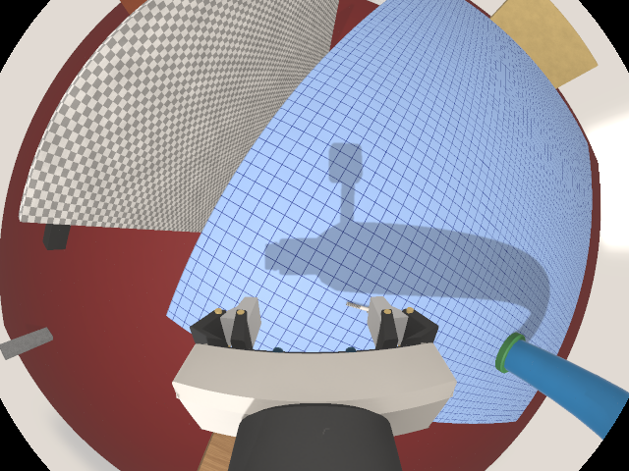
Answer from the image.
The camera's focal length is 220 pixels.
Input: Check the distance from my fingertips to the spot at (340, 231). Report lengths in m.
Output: approximately 0.137 m
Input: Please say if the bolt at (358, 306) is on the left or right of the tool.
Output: right
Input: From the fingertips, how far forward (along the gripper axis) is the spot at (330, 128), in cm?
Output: approximately 16.7 cm
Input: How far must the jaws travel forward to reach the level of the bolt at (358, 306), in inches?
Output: approximately 3.9 in
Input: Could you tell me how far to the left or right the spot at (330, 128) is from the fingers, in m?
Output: 0.022 m right
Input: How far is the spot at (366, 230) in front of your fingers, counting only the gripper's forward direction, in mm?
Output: approximately 133 mm
